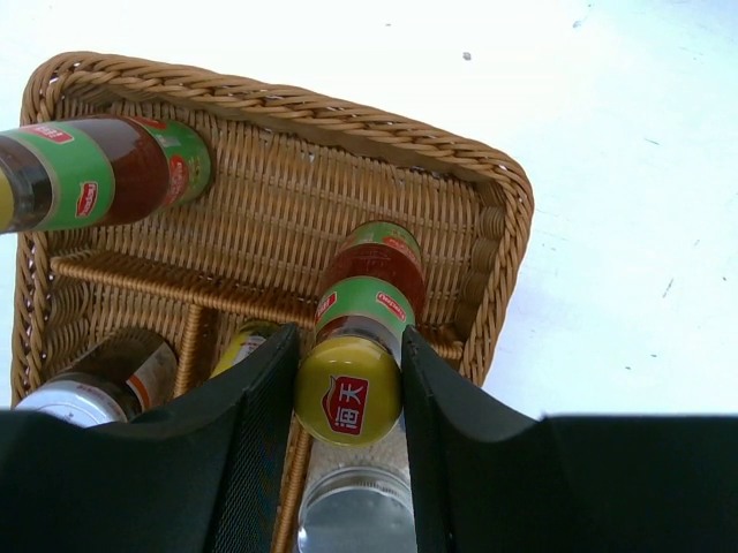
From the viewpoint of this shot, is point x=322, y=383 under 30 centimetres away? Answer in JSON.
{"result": true}

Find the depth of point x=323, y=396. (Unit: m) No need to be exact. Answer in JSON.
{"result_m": 0.13}

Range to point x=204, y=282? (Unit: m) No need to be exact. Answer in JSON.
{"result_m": 0.30}

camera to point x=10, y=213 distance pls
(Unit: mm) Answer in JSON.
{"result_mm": 139}

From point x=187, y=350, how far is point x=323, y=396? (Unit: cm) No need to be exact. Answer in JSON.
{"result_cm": 18}

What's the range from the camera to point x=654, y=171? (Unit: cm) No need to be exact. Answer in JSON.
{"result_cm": 32}

